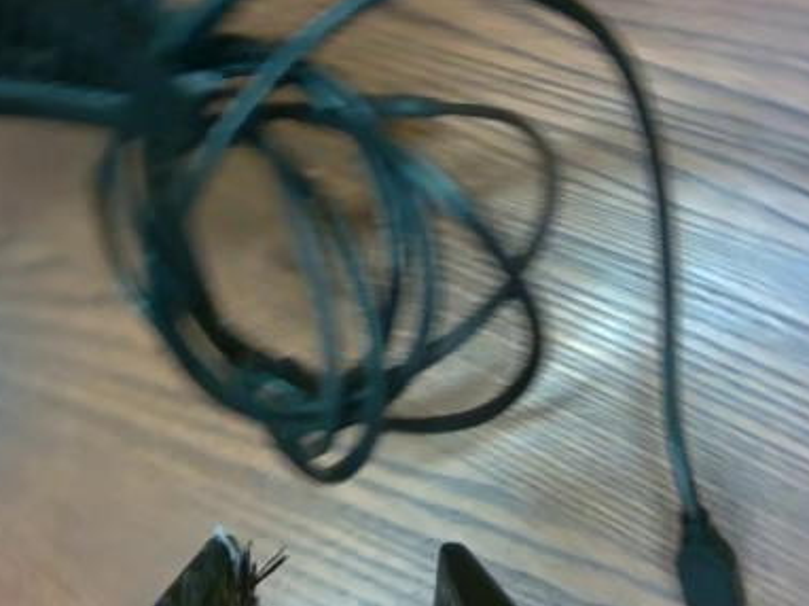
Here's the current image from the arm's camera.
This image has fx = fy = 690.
Relative to my gripper, is the plug on the left or the right?
(a) right (b) left
Answer: (a) right
How deep is the plug relative to the fingertips, in the gripper's pointing direction?
(a) 0.182 m (b) 0.093 m (c) 0.696 m (d) 0.356 m
Answer: (b) 0.093 m
